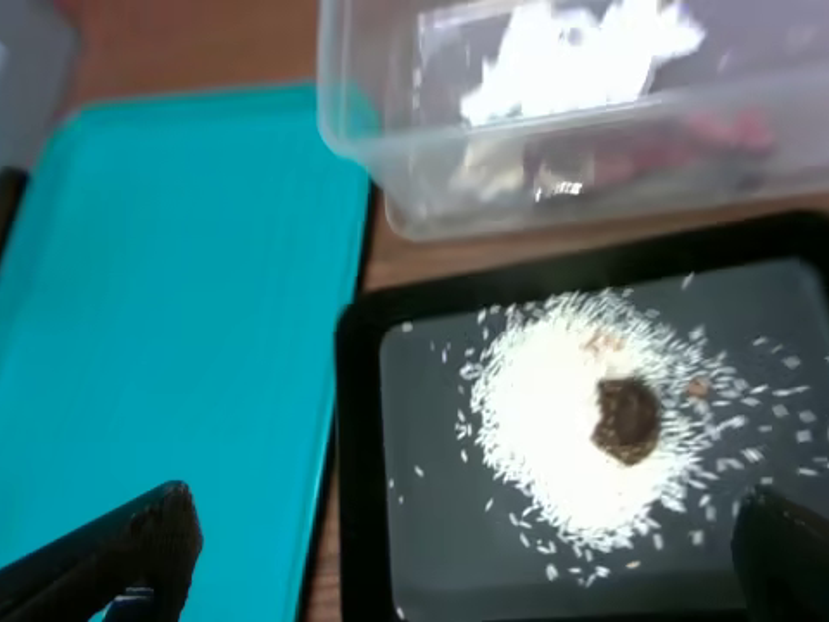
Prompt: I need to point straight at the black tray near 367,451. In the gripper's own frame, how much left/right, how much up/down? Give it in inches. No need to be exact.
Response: 2 in left, 5 in down

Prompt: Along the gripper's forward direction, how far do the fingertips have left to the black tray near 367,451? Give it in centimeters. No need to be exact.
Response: ~18 cm

